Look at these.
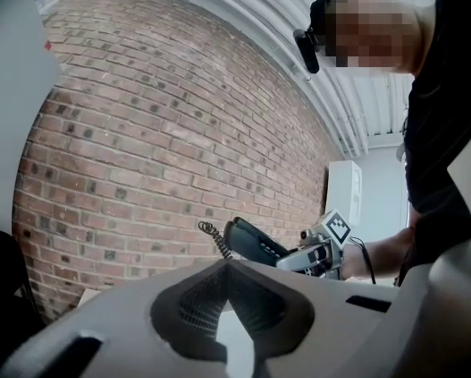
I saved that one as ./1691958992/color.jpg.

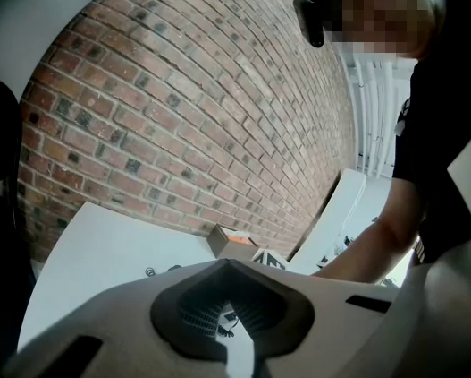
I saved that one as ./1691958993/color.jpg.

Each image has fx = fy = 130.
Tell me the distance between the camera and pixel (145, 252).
31.2 centimeters
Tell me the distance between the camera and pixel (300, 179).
95.6 centimeters
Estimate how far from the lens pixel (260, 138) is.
60.2 centimeters
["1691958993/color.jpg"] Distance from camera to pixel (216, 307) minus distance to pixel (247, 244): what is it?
-48.1 centimeters
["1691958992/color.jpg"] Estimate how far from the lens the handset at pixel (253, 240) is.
21.5 centimeters
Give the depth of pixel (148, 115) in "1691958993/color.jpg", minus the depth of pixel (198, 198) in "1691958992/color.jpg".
-24.6 centimeters
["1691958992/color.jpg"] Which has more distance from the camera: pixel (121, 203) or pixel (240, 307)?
pixel (121, 203)
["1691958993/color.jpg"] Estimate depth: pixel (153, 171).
40.0 centimeters
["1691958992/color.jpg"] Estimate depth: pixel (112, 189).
37.1 centimeters
